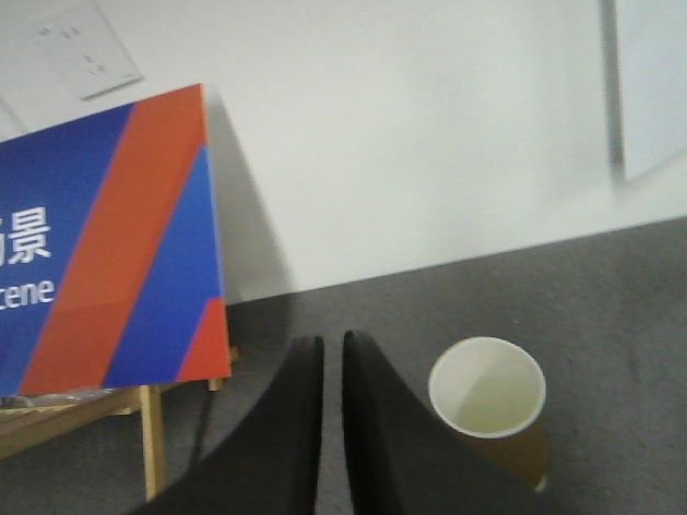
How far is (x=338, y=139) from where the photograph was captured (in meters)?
0.629

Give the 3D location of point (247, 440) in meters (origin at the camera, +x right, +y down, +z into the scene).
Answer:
(-0.014, 0.026, 0.077)

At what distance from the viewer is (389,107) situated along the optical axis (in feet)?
1.961

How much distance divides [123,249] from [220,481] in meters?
0.538

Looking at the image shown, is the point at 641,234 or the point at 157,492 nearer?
the point at 157,492

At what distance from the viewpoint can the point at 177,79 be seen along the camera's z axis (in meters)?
0.598

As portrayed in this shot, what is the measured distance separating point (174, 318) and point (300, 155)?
0.807 feet

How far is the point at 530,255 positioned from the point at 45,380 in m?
0.580

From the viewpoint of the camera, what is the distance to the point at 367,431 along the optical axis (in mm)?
89

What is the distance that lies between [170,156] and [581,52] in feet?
1.412

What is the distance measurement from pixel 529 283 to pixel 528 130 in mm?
183

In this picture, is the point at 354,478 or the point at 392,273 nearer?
the point at 354,478

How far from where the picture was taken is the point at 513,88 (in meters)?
0.572

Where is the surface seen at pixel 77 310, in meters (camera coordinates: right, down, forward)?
(-0.281, 0.056, 0.569)

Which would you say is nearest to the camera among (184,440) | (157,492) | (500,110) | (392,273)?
(157,492)

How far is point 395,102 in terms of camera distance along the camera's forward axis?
1.946 feet

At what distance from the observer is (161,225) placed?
0.549 metres

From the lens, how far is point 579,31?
52.9cm

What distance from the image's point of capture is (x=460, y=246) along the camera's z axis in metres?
0.717

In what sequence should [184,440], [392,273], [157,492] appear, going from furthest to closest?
[392,273]
[184,440]
[157,492]

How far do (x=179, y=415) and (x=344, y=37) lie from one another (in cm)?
49.6

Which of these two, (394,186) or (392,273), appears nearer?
(394,186)

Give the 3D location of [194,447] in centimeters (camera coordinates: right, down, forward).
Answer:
(-17.4, 22.4, 64.3)
